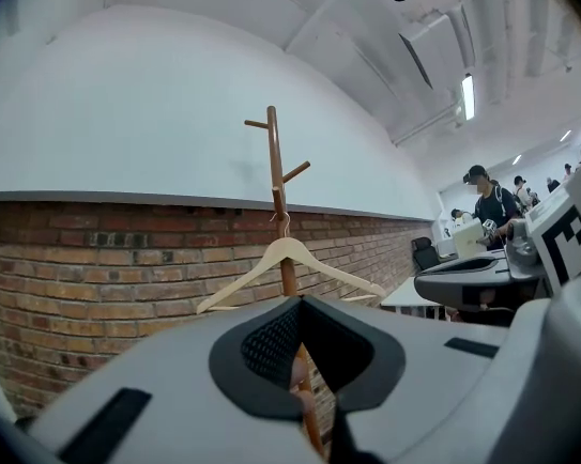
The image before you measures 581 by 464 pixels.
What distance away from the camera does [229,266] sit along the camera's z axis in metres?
0.597

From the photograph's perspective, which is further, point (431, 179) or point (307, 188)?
point (431, 179)

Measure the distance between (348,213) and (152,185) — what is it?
37.71 inches

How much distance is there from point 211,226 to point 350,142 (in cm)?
121.9

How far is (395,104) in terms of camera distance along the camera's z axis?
186.4 centimetres

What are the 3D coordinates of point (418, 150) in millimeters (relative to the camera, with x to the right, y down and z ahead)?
(3087, -1929, 2945)

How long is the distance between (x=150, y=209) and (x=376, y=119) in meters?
3.173

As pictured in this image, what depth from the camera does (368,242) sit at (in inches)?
46.65

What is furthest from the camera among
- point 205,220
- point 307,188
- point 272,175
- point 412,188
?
point 412,188

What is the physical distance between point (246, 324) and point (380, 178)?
163.3cm

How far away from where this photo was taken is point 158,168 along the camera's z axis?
39.5cm

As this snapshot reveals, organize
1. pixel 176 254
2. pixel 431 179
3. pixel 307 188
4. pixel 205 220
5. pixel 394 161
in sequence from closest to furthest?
pixel 176 254 → pixel 205 220 → pixel 307 188 → pixel 394 161 → pixel 431 179

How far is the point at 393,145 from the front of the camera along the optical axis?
2223 millimetres

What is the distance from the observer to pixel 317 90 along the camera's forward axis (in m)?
1.152

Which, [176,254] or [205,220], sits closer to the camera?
[176,254]

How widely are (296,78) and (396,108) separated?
211.7 centimetres

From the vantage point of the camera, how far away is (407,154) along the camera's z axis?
285.4 centimetres

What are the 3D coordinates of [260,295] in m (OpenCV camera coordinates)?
(-0.122, 0.260, 0.634)

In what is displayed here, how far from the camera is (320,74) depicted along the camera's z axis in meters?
1.386

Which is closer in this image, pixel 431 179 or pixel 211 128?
pixel 211 128

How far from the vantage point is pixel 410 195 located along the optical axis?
6.233ft

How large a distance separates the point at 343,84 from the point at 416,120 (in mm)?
1865

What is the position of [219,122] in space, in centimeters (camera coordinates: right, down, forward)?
(-29.1, -44.0, 54.3)
